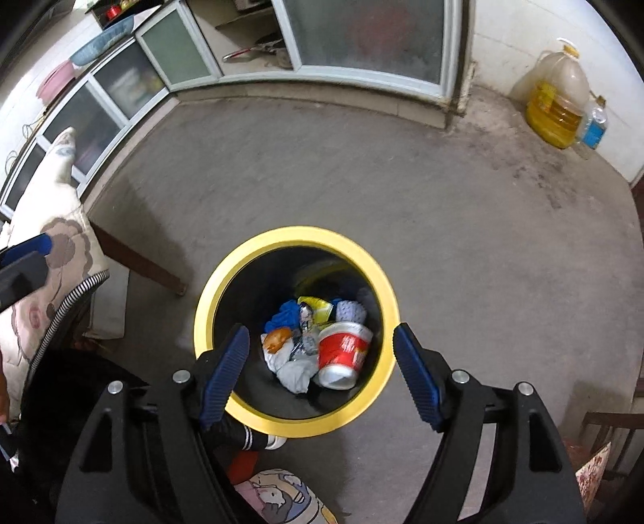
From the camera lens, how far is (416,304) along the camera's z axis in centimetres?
52.3

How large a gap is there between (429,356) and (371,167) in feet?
2.274

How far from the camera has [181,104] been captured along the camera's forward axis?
126.4cm

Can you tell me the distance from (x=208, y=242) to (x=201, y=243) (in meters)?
0.025

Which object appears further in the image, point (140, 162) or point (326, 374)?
point (140, 162)

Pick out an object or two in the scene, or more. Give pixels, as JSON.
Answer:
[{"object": "floral cushion", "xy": [70, 246]}]

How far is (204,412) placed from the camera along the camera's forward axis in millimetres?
62

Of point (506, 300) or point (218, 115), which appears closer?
point (506, 300)

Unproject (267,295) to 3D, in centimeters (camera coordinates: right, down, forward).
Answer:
(-9.9, 5.9, 43.9)

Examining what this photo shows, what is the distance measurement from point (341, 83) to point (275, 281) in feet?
2.469

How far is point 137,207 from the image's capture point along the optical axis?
0.873 metres

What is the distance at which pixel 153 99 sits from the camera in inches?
44.05

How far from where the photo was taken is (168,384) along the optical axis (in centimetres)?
6.6

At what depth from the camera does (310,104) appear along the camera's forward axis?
34.98 inches

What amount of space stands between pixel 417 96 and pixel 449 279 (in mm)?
572

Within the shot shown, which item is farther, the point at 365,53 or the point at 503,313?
the point at 365,53

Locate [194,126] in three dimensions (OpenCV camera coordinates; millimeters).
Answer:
(-675, -716, 1037)

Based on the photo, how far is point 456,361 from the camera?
45.5 cm
